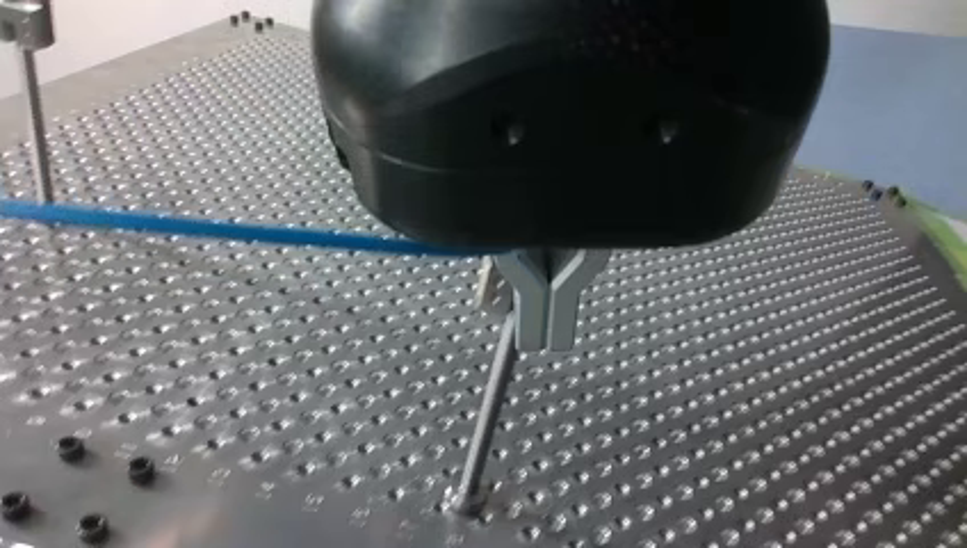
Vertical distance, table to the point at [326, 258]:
0mm
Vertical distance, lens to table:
238mm
